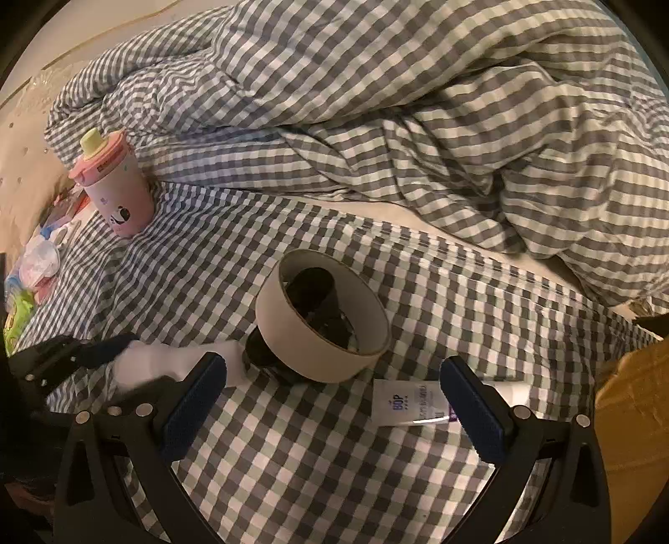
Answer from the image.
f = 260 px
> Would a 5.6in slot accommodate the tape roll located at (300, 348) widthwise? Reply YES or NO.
YES.
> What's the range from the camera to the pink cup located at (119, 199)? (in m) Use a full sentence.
In this image, the depth of the pink cup located at (119, 199) is roughly 0.235m.
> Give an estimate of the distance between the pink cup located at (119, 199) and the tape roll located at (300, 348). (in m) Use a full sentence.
Going straight from the pink cup located at (119, 199) to the tape roll located at (300, 348) covers 0.315m.
